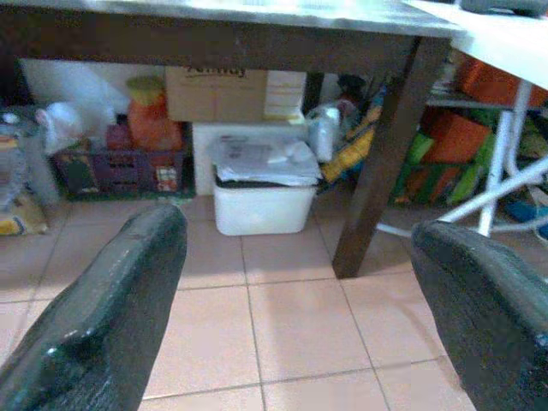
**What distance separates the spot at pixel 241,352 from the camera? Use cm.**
85.2 cm.

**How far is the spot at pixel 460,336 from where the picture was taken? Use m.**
0.079 m.

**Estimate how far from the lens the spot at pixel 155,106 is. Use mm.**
1103 mm.

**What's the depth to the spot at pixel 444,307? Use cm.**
8.5 cm.

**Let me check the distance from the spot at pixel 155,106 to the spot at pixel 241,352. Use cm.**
78.3 cm.

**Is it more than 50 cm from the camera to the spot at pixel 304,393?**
Yes.

